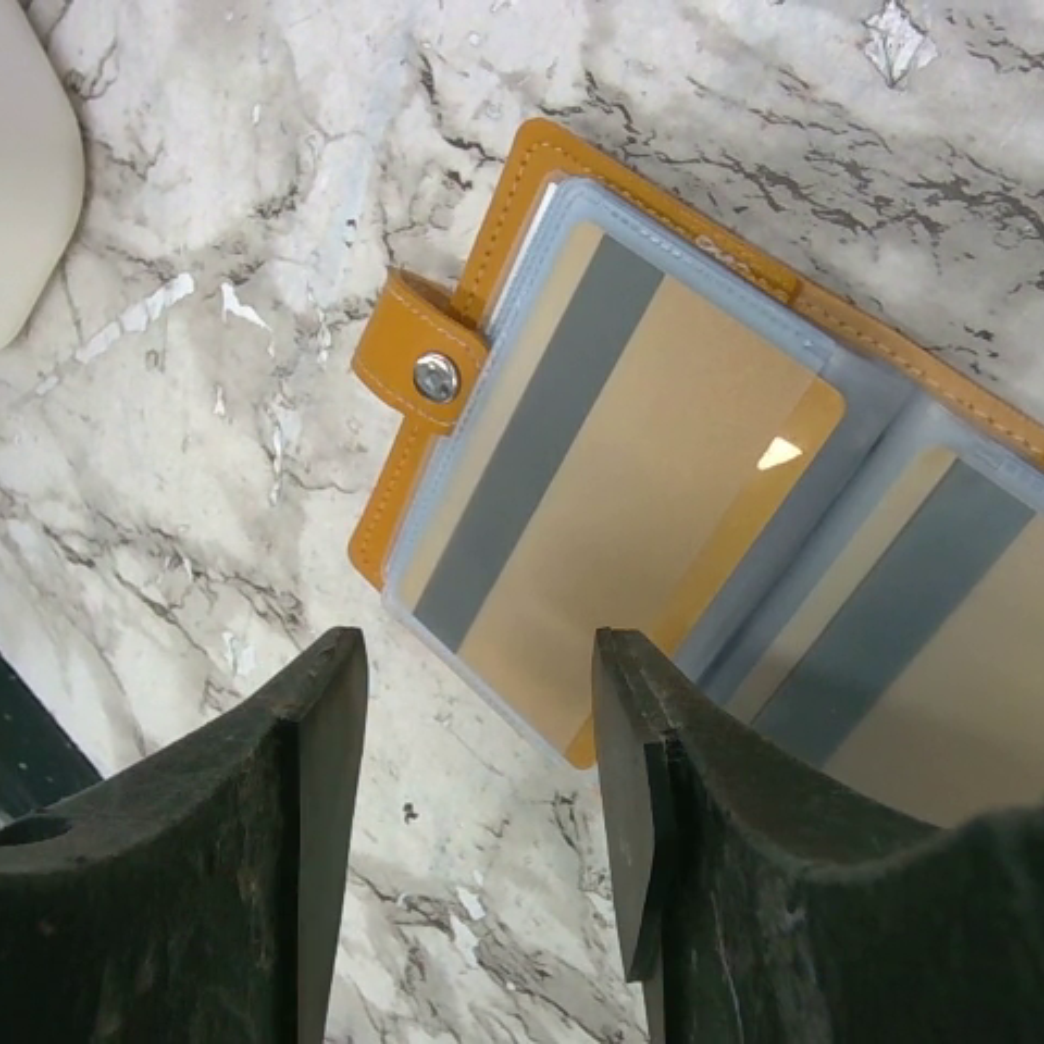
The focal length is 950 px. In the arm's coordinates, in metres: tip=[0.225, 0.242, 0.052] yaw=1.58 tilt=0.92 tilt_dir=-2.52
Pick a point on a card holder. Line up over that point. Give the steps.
Card holder: at (610, 501)
Going straight down, the gripper lands at: (572, 611)
Offset right in the image ≈ 0.008 m
Offset up in the image ≈ 0.021 m
Image right, in the arm's axes = (cos(yaw), sin(yaw)) = (cos(1.58), sin(1.58)) = (-0.009, 1.000)
Image up, in the arm's axes = (-sin(yaw), cos(yaw)) = (-1.000, -0.009)
Move = offset right × image right + offset up × image up = 0.008 × (-0.009, 1.000) + 0.021 × (-1.000, -0.009) = (-0.021, 0.008) m
Goal = tip + move = (0.225, 0.242) + (-0.021, 0.008) = (0.204, 0.250) m
Distance to move = √((-0.021)² + 0.008²) = 0.022 m
Lined up already (within 0.02 m)? 0.022 ≥ 0.02, so no
